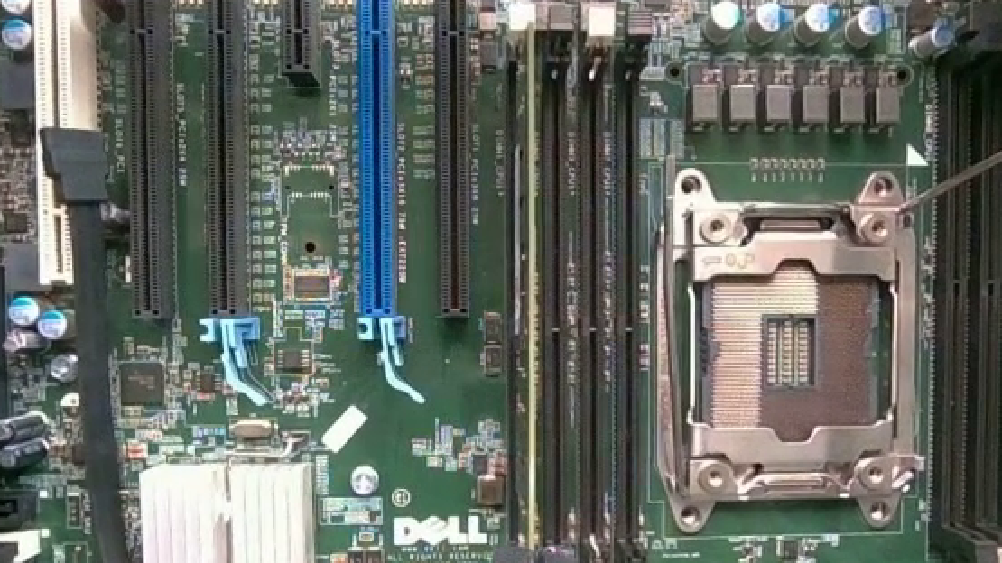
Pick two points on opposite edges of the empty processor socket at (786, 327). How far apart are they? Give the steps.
Real size ≈ 8.4 cm
Edge pixels: (784, 204), (789, 498)
Apparent size = √((789 - 784)² + (498 - 204)²) = 294 px
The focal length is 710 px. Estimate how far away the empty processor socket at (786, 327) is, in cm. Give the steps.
Distance from the camera = focal length · real size / apparent size = 710 · 8.4 / 294 = 20.3 cm
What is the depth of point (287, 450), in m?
0.197
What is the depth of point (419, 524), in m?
0.203
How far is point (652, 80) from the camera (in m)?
0.202
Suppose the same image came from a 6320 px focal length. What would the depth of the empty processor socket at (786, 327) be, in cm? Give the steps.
Distance from the camera = focal length · real size / apparent size = 6320 · 8.4 / 294 = 180.6 cm
